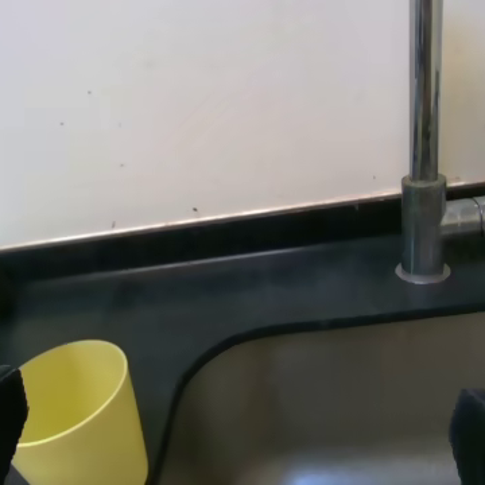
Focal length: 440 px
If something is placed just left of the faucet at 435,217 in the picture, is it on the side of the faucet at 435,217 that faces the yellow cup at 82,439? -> yes
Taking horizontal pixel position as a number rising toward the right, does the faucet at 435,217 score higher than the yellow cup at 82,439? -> yes
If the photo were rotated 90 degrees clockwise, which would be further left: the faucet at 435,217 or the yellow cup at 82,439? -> the yellow cup
